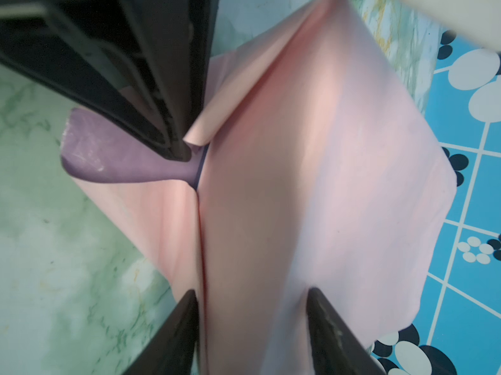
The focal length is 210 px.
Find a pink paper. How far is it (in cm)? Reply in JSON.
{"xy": [296, 81], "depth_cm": 6.9}
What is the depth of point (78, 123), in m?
0.093
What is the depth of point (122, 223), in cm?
10.5
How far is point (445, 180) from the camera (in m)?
0.155
